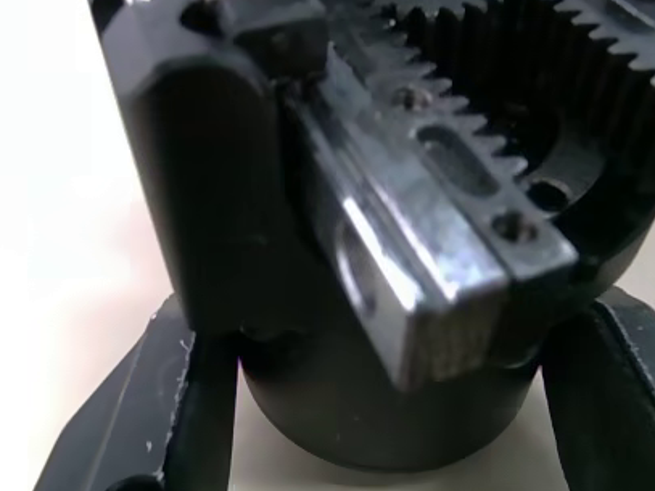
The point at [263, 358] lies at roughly 7.9 centimetres from the camera.
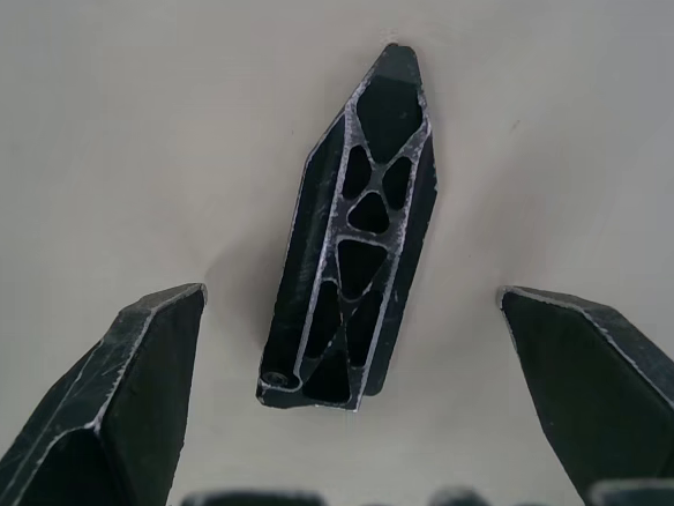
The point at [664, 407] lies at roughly 6.2 centimetres from the camera.
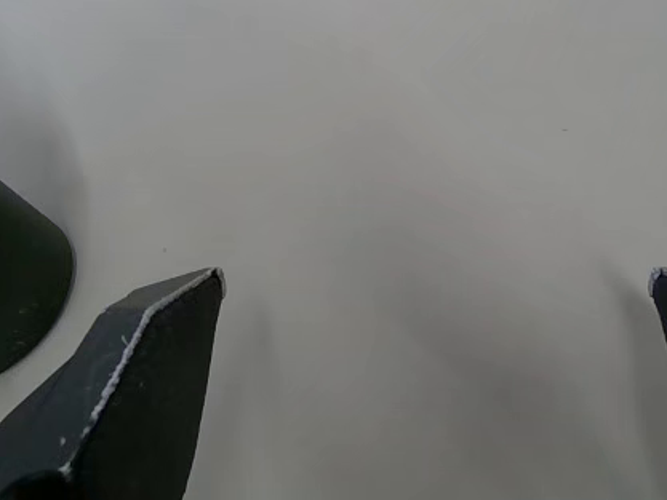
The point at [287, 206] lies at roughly 14.3 centimetres from the camera.
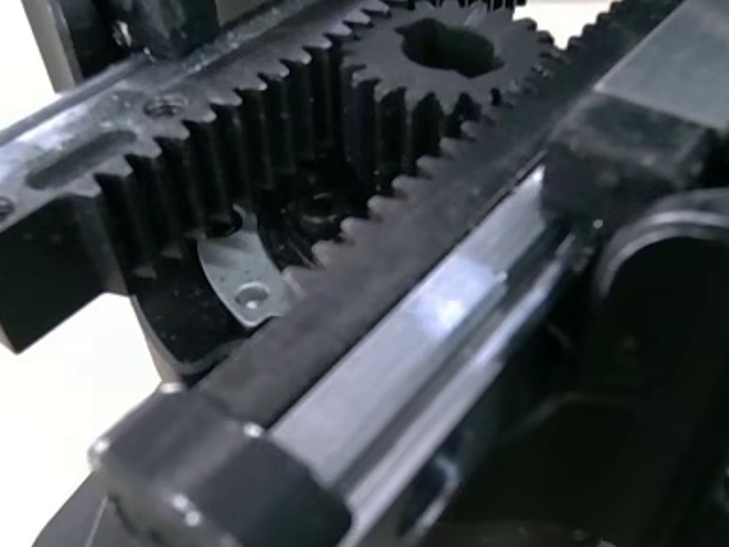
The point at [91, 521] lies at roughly 6.5 centimetres from the camera.
